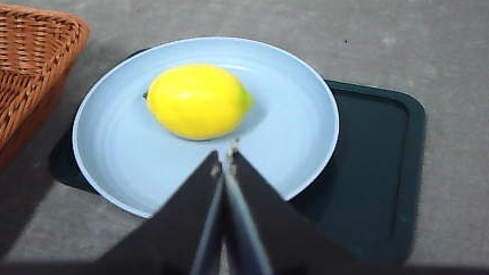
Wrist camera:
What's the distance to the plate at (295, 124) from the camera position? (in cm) ~39.7cm
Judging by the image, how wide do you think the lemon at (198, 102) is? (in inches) ~2.6in
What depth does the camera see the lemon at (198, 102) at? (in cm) ~36.2cm
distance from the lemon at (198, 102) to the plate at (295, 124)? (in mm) ~84mm
